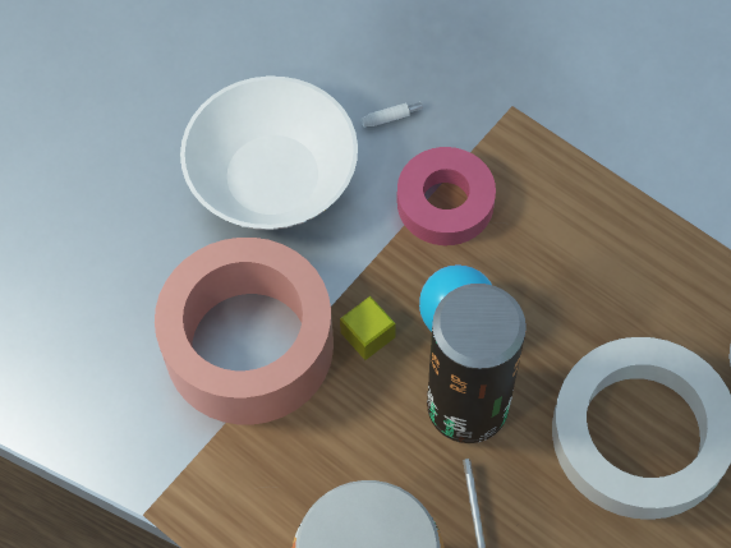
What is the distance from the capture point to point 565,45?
3.479ft

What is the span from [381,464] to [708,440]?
20.6 cm

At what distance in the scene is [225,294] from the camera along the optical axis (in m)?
0.965

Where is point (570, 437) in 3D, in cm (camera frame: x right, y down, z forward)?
(12.8, 10.2, 90.0)

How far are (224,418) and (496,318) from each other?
20.9 cm

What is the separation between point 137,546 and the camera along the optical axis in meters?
1.551

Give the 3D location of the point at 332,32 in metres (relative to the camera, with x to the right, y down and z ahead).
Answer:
(-0.024, -0.179, 1.068)

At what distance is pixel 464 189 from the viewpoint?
1.004 meters

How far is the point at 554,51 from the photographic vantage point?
1.058 metres

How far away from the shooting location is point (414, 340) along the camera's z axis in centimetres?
95.7

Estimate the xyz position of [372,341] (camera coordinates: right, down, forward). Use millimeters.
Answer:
(5, 44, 931)

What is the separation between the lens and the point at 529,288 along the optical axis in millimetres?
973

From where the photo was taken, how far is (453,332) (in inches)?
31.98

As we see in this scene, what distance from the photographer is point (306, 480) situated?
0.915 meters

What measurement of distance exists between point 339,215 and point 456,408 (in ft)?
0.635
